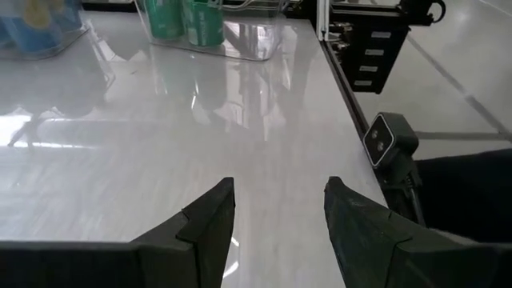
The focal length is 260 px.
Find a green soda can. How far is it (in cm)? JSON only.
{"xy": [209, 24], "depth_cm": 43.3}
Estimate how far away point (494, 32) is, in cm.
286.3
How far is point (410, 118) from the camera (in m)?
1.732
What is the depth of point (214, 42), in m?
0.456
